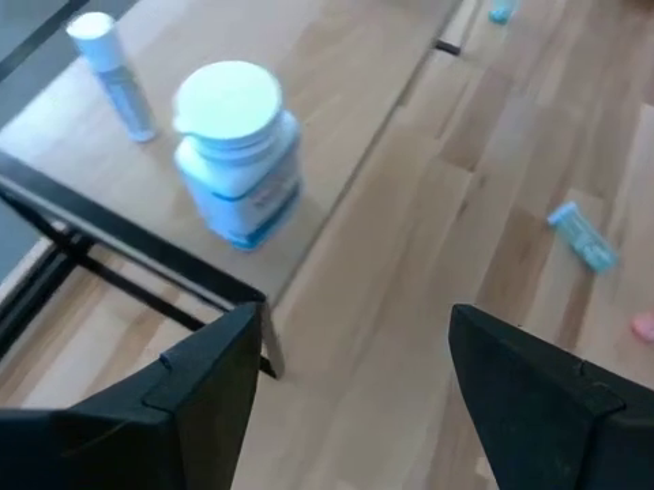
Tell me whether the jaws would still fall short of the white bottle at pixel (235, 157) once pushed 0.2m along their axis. No
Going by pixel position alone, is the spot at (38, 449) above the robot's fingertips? No
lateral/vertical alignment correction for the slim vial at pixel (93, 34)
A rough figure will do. Left by 0.11m, up by 0.08m
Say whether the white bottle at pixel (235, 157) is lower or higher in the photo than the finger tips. Higher
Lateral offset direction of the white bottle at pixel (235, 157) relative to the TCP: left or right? Left
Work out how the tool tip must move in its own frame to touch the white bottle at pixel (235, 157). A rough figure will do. Left by 0.04m, up by 0.03m, forward by 0.07m
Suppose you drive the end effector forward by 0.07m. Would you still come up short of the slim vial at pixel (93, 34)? Yes
